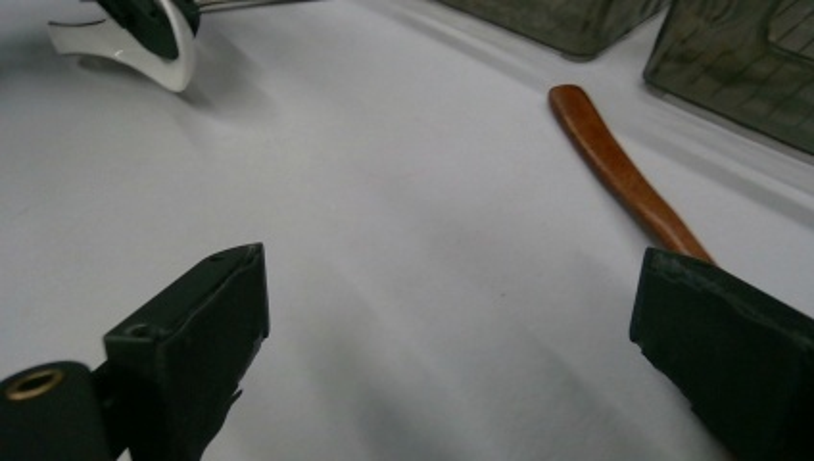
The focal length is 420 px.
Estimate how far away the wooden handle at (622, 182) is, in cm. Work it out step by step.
Actual size ≈ 1.3 cm
Edge pixels: (611, 191), (638, 170)
Apparent size = √((638 - 611)² + (191 - 170)²) = 34 px
Depth = focal length · actual size / apparent size = 420 · 1.3 / 34 = 16.1 cm
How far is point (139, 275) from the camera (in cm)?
15.1
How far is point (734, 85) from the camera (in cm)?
15.6
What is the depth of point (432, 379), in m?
0.118
